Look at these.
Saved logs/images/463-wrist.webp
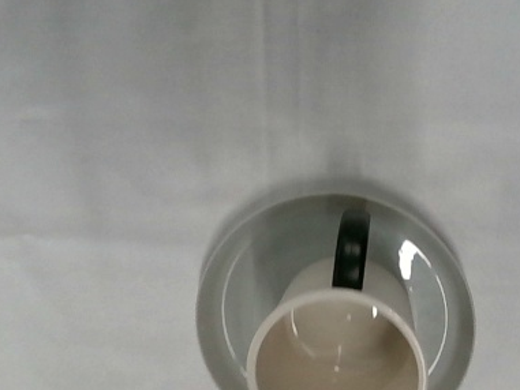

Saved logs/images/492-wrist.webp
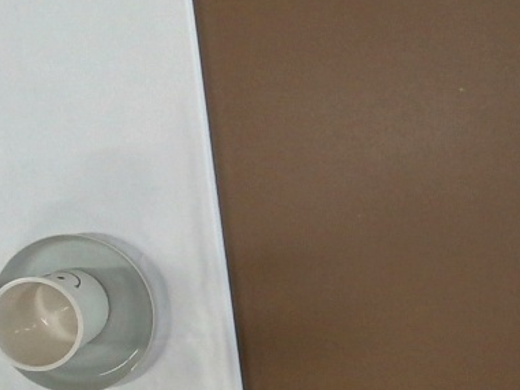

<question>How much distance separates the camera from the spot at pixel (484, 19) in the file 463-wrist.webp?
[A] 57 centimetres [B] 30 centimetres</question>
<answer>B</answer>
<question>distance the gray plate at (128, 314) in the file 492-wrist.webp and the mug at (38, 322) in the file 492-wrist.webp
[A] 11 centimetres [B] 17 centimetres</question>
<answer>A</answer>
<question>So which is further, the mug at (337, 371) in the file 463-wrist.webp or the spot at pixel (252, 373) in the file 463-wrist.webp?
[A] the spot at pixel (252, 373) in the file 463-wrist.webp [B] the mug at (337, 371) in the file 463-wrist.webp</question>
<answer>B</answer>
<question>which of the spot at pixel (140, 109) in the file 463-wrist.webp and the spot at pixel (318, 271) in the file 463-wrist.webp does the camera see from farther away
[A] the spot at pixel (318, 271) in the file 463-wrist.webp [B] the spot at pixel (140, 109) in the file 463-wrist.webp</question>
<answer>B</answer>
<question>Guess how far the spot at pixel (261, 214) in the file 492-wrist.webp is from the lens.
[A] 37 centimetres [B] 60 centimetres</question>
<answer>B</answer>
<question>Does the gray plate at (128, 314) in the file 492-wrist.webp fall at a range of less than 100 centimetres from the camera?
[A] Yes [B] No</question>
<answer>A</answer>
